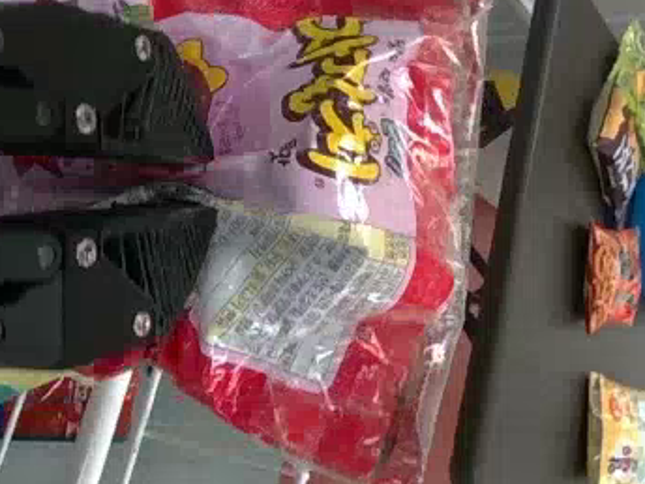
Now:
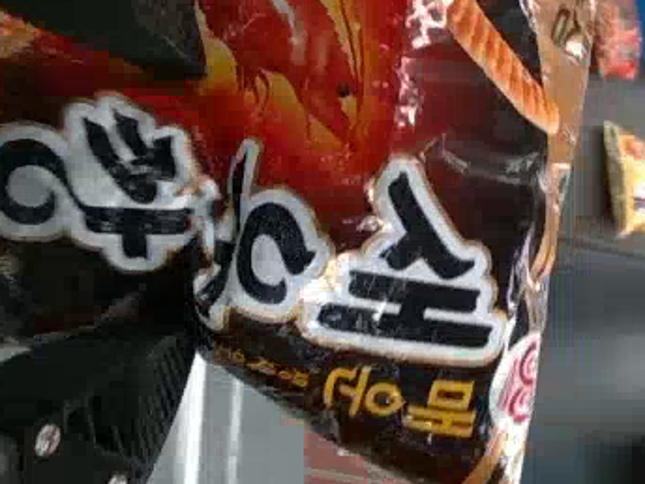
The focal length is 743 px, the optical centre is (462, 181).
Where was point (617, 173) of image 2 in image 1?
[597, 431]
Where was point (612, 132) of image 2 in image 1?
[597, 384]
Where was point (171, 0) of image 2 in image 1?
moved
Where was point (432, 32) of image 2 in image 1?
out of view
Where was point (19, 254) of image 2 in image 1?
out of view
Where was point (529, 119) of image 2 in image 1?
out of view
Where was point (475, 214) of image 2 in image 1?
out of view
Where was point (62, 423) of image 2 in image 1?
on the gripper
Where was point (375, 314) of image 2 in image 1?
out of view
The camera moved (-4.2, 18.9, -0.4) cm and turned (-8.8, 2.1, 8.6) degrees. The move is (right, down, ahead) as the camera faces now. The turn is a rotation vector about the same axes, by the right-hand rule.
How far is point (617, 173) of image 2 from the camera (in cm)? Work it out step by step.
Same point in image 1: (597, 431)
Lens distortion: small
Corrected for the turn = (597, 431) rotated by (8.8, -2.1, -8.6) degrees = (591, 289)
Disparity in y = 289 - 173 = 116 px
Pixels from centre = 289 - 181 = 108 px
Depth = (focal length * move down - pixels from centre * move ahead) / disparity = (743 * 18.9 - 108 * (-0.4)) / 116 = (14042.7 - (-43.2)) / 116 = 14085.9 / 116 = 121.4 cm
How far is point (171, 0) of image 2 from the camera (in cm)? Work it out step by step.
Same point in image 1: it moved, so can't triangulate
Depth by eye: about 14.4 cm
